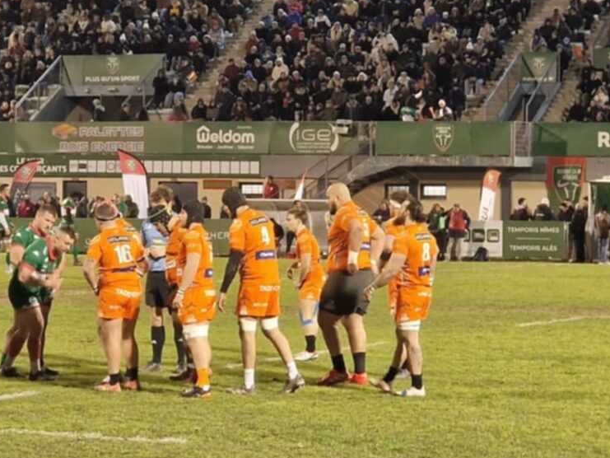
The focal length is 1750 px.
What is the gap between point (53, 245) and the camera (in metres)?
17.8

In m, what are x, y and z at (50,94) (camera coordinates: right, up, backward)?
(-8.55, 4.53, -58.91)

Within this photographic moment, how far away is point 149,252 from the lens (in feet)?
59.0

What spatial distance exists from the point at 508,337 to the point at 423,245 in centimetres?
681

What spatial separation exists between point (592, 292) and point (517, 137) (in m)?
17.2

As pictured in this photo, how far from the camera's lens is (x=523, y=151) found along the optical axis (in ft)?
166

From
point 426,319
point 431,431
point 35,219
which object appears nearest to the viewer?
point 431,431

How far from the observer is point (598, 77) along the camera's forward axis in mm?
52659

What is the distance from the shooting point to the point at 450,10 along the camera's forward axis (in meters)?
58.9

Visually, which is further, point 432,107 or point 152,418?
point 432,107

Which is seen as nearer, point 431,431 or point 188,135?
point 431,431

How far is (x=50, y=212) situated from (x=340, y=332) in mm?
8263

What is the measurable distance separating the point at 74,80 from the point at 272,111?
321 inches

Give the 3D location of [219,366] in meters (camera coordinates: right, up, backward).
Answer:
(-0.95, -1.53, -19.51)

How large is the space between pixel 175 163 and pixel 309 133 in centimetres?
457

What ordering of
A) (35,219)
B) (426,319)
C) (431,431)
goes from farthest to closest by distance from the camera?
(426,319), (35,219), (431,431)

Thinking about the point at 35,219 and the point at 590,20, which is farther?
the point at 590,20

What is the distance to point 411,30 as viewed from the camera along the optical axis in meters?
57.4

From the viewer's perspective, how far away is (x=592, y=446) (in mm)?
13405

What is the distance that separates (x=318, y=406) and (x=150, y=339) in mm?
6816

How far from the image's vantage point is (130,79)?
2316 inches

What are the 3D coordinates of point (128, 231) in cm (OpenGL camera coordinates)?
(-164, -3, -1629)

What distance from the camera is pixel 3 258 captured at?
4377cm
